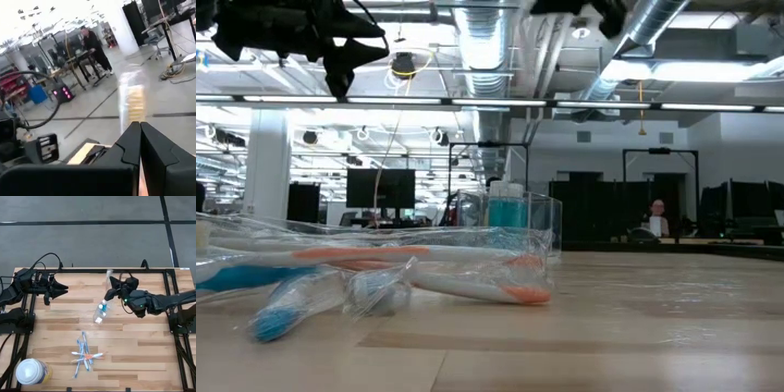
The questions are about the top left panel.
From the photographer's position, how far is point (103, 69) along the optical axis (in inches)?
220.12

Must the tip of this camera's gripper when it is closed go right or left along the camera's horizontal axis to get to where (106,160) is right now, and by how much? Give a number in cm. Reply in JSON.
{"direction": "left", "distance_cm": 2.3}

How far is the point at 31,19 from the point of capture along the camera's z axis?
5.497 metres

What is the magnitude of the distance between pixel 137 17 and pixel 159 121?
4.787m

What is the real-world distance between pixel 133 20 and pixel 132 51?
1008 mm

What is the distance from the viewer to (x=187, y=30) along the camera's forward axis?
11.801ft

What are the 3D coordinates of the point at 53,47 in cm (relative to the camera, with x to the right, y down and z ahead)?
(-134.5, -155.6, 564.6)

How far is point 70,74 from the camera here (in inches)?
235.82

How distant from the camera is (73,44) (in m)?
5.080

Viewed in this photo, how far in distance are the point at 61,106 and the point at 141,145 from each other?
16.572 feet

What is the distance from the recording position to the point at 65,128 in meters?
3.587

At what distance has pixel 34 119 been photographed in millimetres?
5084

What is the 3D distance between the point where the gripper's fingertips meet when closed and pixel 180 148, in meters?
0.041

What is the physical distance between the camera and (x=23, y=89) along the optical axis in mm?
6395

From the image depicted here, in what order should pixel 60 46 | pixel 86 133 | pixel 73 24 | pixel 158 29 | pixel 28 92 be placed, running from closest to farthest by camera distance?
pixel 86 133 → pixel 158 29 → pixel 60 46 → pixel 73 24 → pixel 28 92

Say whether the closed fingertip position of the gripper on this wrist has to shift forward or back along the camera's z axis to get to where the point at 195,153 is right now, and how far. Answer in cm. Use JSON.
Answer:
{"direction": "forward", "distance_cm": 143.4}

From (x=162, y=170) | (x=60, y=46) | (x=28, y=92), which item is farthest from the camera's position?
(x=28, y=92)

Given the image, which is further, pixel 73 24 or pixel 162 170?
pixel 73 24

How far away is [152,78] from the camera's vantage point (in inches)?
145.61

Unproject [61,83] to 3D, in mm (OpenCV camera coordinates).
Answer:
(-1034, -438, 5379)

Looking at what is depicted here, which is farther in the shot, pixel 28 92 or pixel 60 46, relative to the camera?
pixel 28 92

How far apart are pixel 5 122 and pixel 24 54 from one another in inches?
230.23

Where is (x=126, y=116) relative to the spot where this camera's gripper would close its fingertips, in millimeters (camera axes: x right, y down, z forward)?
(-7, -7, 9)

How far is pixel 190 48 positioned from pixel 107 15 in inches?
129.09

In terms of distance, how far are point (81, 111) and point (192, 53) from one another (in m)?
2.671

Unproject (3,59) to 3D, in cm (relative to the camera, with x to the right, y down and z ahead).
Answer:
(-269.4, -112.5, 552.0)

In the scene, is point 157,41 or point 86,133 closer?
point 86,133
